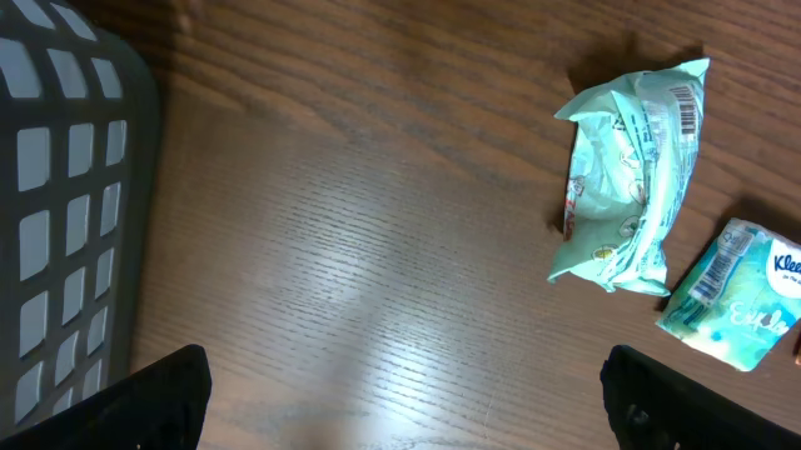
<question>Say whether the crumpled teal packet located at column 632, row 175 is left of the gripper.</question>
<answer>nope</answer>
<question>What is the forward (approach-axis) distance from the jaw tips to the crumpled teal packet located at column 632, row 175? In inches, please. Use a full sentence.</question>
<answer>The forward distance from the fingertips along the gripper's pointing direction to the crumpled teal packet located at column 632, row 175 is 4.5in.</answer>
